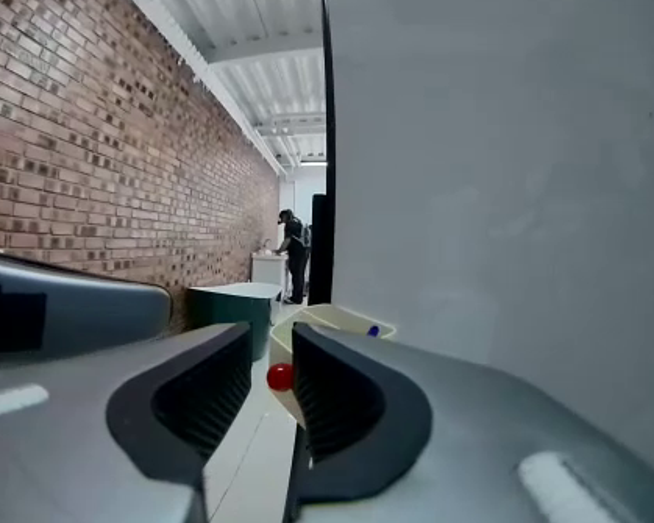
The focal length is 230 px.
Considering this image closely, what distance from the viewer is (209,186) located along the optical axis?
1975mm

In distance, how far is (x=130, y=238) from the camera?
1078 millimetres

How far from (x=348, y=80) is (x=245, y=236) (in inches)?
119.17

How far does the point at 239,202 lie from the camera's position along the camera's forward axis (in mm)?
2773

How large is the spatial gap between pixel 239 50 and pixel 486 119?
2490 millimetres

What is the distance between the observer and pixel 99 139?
719 millimetres

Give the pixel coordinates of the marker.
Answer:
[372,330]

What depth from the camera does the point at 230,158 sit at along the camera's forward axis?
235.4 cm

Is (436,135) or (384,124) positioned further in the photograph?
(384,124)

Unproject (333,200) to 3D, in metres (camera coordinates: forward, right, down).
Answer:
(0.350, 0.011, -0.091)

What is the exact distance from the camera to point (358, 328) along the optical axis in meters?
0.299

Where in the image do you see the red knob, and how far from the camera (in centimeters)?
[277,375], 24.1 centimeters

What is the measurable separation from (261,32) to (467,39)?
2.361 m

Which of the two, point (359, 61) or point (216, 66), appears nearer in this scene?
point (359, 61)

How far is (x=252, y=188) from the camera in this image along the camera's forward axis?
3.188 meters

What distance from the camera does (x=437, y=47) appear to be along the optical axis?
0.202 m

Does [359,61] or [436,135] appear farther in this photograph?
[359,61]

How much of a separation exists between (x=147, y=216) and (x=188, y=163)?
0.636 metres

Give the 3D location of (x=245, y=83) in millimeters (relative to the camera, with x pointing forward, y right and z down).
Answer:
(2216, -918, -2153)
